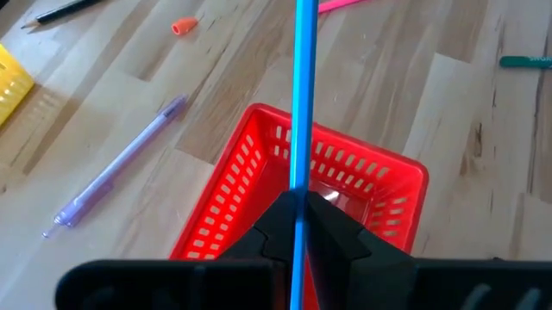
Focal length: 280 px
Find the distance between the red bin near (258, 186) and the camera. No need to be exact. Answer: Close to 21 cm.
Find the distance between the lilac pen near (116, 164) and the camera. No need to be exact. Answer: Close to 22 cm.
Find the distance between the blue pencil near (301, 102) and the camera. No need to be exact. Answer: Close to 9 cm.
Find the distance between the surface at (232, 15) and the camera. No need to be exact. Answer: Close to 27 cm.
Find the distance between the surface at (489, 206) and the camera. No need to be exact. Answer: Close to 20 cm.
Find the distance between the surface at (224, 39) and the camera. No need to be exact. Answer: Close to 26 cm.
